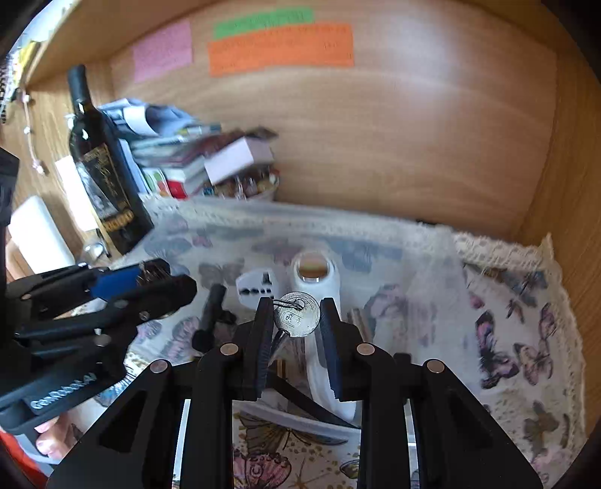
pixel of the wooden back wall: x=413, y=143
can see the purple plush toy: 0.
